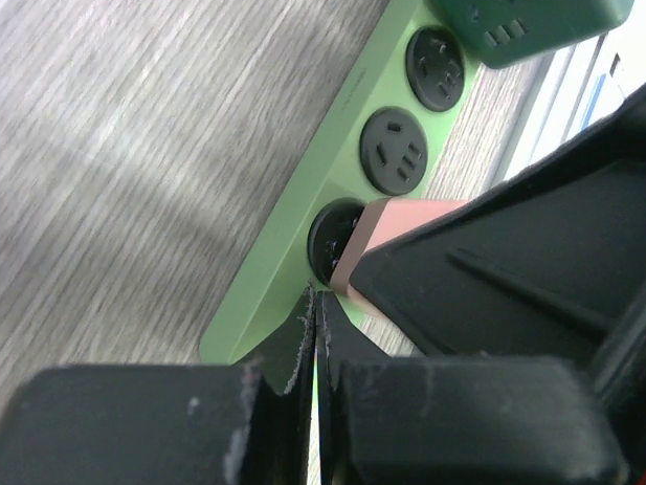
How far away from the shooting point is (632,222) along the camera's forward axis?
0.249ft

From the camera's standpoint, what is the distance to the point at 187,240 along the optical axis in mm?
155

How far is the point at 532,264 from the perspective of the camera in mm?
87

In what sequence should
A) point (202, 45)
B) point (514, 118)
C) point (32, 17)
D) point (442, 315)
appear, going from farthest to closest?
point (514, 118), point (202, 45), point (32, 17), point (442, 315)

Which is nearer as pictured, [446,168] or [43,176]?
[43,176]

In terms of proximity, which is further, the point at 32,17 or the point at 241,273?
the point at 241,273

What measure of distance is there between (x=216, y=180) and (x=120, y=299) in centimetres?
5.5

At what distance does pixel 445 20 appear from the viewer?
0.593ft

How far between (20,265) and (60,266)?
1.0 cm

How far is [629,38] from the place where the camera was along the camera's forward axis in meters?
0.324

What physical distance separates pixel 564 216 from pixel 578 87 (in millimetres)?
283

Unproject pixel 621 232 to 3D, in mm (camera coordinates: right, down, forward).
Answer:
(57, -2, 77)

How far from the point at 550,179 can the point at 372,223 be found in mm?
64

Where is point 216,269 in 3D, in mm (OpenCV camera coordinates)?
(-42, 11, 162)

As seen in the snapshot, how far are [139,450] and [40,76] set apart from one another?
0.138 metres

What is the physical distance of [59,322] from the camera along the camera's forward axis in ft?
0.438

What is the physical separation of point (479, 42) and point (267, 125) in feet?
0.329

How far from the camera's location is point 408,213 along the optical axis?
0.141m

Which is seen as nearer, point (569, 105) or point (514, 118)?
point (514, 118)

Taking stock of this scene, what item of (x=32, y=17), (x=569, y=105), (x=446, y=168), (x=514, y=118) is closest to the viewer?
(x=32, y=17)

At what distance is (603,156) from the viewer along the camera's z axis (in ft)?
0.273

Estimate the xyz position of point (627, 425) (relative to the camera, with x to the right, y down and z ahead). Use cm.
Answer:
(5.0, 3.0, 6.6)

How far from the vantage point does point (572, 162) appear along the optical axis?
86 millimetres
